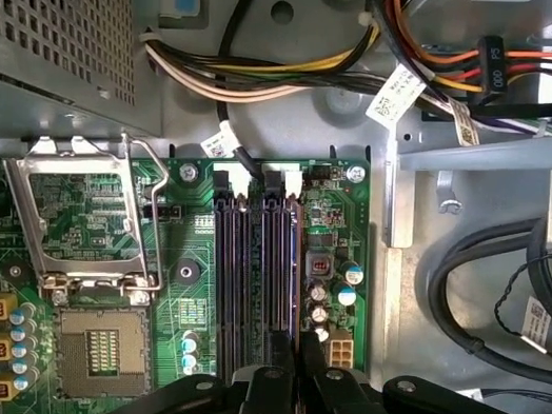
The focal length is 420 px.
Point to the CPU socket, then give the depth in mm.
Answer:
[98, 349], 182 mm

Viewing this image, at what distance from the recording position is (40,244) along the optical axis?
0.551 ft

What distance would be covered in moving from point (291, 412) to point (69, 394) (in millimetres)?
138

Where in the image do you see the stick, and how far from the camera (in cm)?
(298, 274), 16.7 cm

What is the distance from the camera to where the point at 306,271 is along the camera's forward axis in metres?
0.18

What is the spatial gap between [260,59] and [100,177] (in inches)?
3.40

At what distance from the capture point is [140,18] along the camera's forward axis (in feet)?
0.50

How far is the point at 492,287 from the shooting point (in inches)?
8.00

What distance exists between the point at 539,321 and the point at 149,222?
0.19m

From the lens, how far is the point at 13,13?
0.235 feet

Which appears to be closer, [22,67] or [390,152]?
[22,67]

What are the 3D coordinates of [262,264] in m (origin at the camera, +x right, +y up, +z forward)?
(-0.005, -0.024, 0.169)

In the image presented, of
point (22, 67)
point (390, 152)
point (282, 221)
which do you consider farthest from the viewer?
point (390, 152)

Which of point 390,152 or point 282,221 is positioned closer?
point 282,221

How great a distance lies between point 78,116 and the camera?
0.353 ft

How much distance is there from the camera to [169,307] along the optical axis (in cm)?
18.2

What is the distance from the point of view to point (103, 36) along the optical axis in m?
0.12

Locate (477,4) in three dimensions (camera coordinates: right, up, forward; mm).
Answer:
(63, 63, 131)

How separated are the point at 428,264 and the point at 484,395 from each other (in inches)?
2.56
